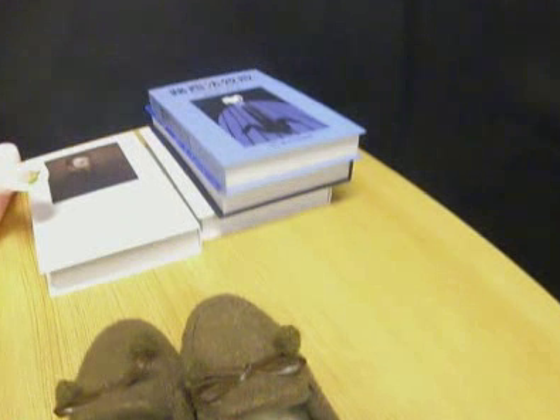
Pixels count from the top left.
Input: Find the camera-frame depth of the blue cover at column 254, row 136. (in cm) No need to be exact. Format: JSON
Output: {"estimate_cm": 46}
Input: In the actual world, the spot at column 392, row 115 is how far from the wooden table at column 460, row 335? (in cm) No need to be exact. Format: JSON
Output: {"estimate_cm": 77}
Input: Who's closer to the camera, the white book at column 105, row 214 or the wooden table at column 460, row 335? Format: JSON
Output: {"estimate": "wooden table"}
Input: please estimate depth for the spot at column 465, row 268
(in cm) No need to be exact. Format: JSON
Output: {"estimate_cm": 44}
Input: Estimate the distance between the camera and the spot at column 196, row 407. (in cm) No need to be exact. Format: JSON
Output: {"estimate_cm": 24}
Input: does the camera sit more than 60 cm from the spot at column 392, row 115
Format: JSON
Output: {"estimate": true}
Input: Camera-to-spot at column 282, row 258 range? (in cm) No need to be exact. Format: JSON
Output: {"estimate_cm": 45}
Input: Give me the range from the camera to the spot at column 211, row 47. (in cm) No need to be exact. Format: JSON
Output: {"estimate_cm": 77}
